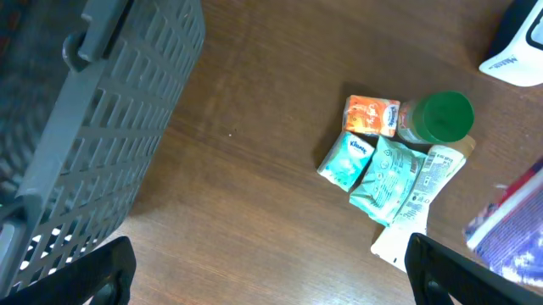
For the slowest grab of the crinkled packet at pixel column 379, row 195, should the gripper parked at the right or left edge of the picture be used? Left
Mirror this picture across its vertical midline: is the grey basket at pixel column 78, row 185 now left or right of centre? Right
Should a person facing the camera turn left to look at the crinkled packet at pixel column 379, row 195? Yes
